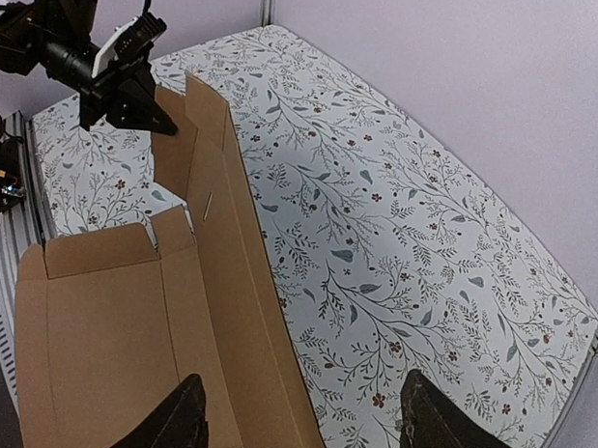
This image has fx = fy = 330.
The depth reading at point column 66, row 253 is 37.3 cm.
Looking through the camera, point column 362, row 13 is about 60.8 cm away.
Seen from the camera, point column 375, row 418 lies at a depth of 35.3 cm.
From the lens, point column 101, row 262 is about 39.1 cm away.
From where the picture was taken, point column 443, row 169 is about 59.2 cm away.
